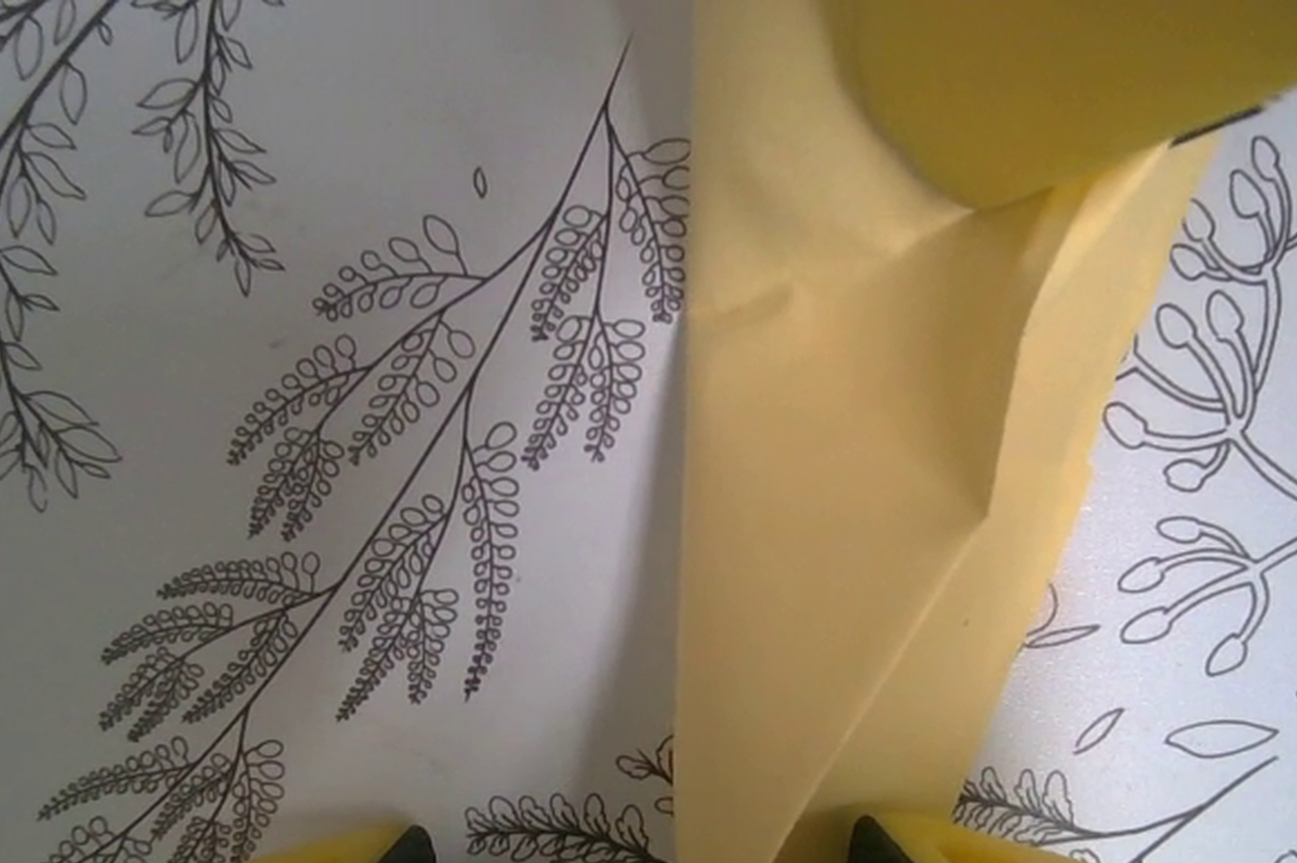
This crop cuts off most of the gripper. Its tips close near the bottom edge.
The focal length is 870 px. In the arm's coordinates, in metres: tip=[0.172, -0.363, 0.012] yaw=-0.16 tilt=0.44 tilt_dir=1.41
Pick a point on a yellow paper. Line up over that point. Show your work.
Yellow paper: pixel (906, 352)
Where the gripper would land: (639, 856)
Gap right in the picture ~ 0.028 m
Gap up in the picture ~ 0.053 m
Picture right, in the arm's axes = (cos(yaw), sin(yaw)) = (cos(-0.16), sin(-0.16)) = (0.987, -0.159)
Picture up, in the arm's axes = (-sin(yaw), cos(yaw)) = (0.159, 0.987)
Move = gap right * picture right + gap up * picture up = 0.028 * (0.987, -0.159) + 0.053 * (0.159, 0.987) = (0.036, 0.048) m
Goal = tip + move = (0.172, -0.363) + (0.036, 0.048) = (0.208, -0.315) m
Length of the move = sqrt(0.036**2 + 0.048**2) = 0.060 m
Already lined up (within 0.02 m)? 0.060 >= 0.02, so no
